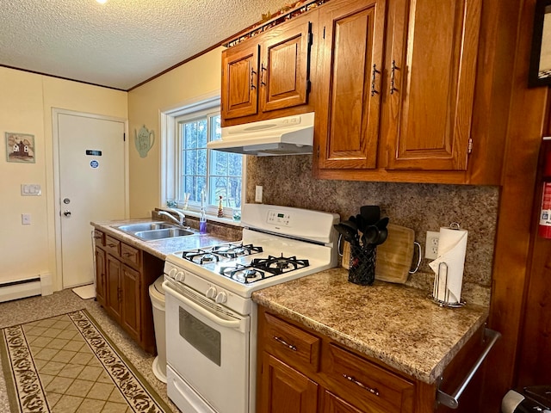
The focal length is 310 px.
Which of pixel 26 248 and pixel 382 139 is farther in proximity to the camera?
pixel 26 248

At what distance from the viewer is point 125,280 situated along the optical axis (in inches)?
97.6

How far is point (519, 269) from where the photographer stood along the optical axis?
1.21m

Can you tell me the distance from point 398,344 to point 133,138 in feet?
12.5

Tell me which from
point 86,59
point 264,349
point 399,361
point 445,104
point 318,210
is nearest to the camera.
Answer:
point 399,361

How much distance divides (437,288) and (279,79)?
1.26 metres

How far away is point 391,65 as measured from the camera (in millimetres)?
1202

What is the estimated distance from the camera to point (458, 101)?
3.42ft

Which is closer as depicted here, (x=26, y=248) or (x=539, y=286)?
(x=539, y=286)

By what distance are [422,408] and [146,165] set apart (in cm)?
350

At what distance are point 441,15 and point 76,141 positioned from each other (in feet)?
12.5

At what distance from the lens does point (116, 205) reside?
13.0 feet

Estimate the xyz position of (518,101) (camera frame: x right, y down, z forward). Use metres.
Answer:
(0.91, -0.39, 1.16)

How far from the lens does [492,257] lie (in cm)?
124

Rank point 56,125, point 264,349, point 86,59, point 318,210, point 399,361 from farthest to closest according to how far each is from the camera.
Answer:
1. point 56,125
2. point 86,59
3. point 318,210
4. point 264,349
5. point 399,361

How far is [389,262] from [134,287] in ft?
6.06

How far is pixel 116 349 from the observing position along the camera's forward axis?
8.01 ft

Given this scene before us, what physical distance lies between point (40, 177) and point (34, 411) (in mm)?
2491

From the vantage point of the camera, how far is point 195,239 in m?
2.45

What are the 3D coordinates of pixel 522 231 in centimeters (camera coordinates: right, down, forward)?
(95, 9, 120)

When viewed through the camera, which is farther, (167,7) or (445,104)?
(167,7)

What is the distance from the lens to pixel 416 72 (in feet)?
3.72

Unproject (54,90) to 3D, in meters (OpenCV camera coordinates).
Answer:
(-2.41, -1.27, 3.39)
